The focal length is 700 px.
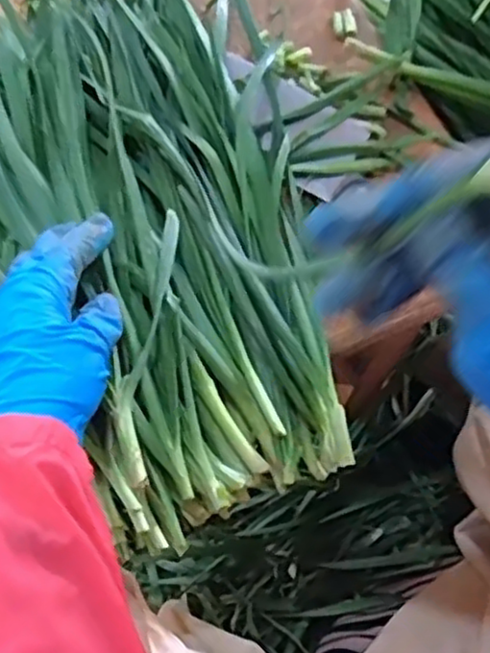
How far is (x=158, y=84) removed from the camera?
51.7 centimetres

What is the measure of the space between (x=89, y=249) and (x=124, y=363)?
6.5cm

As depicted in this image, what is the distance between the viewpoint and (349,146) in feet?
1.746

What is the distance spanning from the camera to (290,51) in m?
0.577

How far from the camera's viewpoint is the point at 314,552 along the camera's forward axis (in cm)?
69.0

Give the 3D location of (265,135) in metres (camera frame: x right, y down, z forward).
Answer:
(0.012, -0.132, 0.530)

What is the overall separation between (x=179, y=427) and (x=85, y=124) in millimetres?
223

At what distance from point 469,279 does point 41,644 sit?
0.208 meters

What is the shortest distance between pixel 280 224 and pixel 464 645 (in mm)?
345

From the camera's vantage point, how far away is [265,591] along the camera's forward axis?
686mm

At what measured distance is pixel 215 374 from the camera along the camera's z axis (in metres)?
0.423

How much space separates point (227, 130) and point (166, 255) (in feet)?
0.358

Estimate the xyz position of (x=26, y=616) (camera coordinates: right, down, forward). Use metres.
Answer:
(-0.080, 0.106, 0.236)

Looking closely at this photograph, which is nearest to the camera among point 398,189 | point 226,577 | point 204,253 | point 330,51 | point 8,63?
point 398,189

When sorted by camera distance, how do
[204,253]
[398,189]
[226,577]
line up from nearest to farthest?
[398,189], [204,253], [226,577]

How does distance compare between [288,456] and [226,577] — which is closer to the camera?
[288,456]

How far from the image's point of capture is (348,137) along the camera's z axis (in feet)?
1.757

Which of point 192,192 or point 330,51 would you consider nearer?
point 192,192

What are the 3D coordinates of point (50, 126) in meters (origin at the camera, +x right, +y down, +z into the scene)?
(-0.130, -0.130, 0.480)

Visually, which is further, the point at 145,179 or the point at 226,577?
the point at 226,577

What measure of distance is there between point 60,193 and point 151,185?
0.207ft

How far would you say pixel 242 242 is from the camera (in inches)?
18.46

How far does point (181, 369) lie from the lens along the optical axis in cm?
40.9
